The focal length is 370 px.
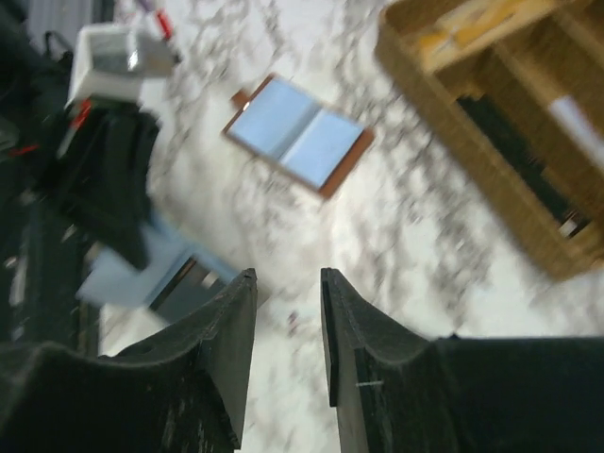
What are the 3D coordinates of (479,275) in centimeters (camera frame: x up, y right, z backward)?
(-4.9, 18.6, -39.1)

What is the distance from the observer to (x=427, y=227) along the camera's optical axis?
1.340ft

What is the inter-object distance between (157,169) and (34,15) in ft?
1.034

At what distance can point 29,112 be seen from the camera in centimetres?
27.3

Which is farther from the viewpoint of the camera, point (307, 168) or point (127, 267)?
point (307, 168)

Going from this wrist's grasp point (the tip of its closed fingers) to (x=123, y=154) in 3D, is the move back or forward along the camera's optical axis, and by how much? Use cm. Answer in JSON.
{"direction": "forward", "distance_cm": 12.7}

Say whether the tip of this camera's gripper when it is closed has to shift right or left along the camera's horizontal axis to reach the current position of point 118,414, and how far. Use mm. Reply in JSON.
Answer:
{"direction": "left", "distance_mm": 19}

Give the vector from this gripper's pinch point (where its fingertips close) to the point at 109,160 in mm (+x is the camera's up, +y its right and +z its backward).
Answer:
(69, -137, -119)

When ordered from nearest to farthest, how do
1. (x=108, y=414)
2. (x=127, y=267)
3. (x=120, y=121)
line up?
(x=108, y=414)
(x=120, y=121)
(x=127, y=267)

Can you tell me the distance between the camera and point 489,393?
1.20 inches

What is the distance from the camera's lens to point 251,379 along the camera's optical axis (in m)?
0.376

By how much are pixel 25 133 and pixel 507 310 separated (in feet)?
1.511

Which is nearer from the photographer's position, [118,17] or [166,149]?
[166,149]

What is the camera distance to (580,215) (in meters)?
0.398

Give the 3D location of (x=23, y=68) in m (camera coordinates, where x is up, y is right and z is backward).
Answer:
(0.121, -0.211, -0.274)

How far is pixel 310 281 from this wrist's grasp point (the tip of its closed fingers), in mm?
254

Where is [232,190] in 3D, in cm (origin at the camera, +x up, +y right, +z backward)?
(4.6, -8.5, -43.5)

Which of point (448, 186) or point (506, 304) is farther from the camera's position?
point (448, 186)

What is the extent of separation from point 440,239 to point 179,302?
10.86 inches

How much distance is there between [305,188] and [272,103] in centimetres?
11.5

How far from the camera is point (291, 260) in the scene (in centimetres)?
40.8

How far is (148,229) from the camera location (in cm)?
30.7

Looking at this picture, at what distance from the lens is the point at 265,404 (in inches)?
14.52

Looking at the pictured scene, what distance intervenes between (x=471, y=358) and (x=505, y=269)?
1.349 ft

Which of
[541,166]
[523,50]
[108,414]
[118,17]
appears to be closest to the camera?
[108,414]

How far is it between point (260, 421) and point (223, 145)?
310 mm

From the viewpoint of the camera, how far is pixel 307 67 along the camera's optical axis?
0.476 m
